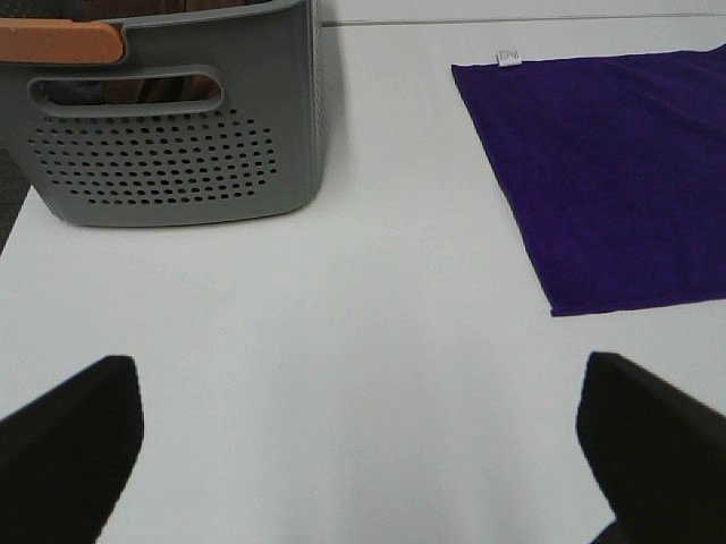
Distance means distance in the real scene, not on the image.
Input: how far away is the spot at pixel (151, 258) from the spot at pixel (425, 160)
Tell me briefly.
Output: Roughly 26.2 centimeters.
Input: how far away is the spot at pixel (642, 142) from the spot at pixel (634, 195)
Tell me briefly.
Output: Roughly 7.9 centimeters.
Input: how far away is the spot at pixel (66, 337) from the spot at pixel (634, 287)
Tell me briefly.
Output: Roughly 43.1 centimeters.
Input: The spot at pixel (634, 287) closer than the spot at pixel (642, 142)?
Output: Yep
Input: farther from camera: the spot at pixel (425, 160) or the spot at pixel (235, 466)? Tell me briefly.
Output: Probably the spot at pixel (425, 160).
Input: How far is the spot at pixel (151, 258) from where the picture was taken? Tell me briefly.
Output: I'd estimate 45.7 centimeters.
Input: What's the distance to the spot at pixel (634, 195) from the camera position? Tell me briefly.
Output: It's roughly 50.5 centimeters from the lens.
